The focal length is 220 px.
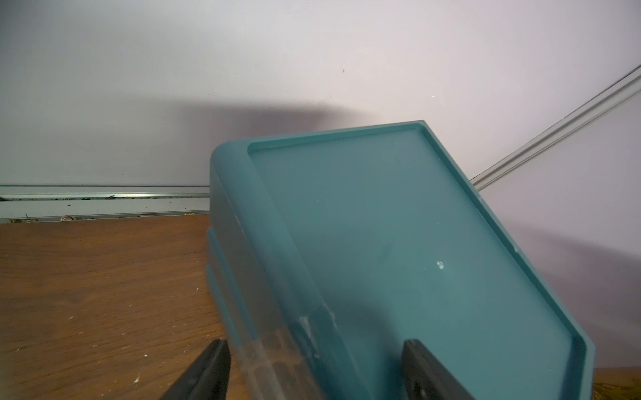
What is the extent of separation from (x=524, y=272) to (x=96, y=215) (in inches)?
17.14

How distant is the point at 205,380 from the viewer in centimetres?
7.2

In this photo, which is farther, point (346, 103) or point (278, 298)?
point (346, 103)

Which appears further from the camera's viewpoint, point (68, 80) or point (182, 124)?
point (182, 124)

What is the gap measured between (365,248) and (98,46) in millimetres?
233

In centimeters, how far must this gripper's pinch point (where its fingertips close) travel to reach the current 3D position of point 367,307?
2.5

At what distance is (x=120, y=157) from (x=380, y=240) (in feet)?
0.965

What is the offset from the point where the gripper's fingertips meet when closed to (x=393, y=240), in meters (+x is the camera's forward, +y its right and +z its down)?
(0.034, 0.042, -0.034)

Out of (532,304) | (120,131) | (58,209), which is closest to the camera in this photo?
(532,304)

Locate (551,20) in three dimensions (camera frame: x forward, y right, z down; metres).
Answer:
(0.256, 0.263, -0.204)

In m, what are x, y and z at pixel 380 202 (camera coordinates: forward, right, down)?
(0.138, 0.037, -0.005)

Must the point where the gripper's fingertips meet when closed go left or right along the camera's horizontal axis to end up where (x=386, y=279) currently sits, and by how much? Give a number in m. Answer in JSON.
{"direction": "right", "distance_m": 0.034}

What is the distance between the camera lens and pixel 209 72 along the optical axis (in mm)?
201

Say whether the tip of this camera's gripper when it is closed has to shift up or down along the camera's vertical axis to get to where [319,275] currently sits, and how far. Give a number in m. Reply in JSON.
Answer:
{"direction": "up", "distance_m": 0.023}

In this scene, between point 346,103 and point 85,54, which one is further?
point 346,103

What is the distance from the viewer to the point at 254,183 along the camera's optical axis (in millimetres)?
104

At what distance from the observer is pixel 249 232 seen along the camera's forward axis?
97mm

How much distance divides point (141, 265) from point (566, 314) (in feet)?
1.311

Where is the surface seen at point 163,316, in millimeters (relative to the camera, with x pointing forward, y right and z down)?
(248, -173, 109)

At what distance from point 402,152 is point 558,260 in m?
0.590

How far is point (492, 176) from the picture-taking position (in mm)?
568

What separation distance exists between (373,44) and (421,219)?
175mm

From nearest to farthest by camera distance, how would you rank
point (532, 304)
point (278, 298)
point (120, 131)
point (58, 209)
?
point (278, 298), point (532, 304), point (120, 131), point (58, 209)

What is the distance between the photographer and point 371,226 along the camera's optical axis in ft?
0.416

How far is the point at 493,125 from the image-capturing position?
413 millimetres

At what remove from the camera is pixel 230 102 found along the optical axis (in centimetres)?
23.1

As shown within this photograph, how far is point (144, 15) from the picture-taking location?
0.158 meters
